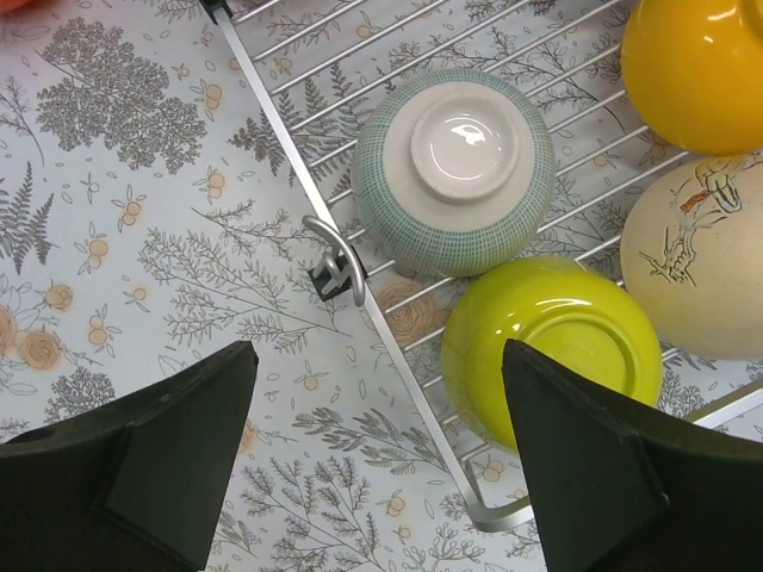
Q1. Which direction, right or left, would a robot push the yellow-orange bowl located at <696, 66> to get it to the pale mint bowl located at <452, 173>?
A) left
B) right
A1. A

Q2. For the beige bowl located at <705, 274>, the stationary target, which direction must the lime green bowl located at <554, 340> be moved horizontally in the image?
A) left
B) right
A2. B

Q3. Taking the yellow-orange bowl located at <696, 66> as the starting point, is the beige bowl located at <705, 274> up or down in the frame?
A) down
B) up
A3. A

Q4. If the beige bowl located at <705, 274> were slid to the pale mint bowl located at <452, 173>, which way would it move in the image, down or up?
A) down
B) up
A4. B

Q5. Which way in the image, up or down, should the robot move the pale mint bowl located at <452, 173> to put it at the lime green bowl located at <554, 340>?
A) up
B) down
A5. B

